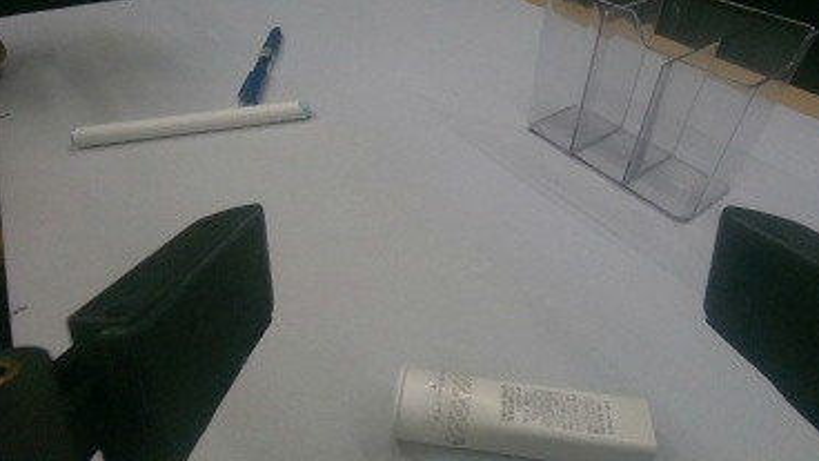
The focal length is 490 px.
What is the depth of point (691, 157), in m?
0.258
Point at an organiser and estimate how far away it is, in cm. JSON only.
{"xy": [666, 83], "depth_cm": 24.4}
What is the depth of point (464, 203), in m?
0.280
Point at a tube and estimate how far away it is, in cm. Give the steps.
Location: (526, 415)
Endpoints: (395, 403), (655, 437)
Span in pixels = sqrt((655 - 395)^2 + (437 - 403)^2) = 262 px
Physical span: about 8.7 cm
Depth = focal length * physical span / span in pixels = 490 * 8.7 / 262 = 16.3 cm
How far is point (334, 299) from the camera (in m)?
0.223
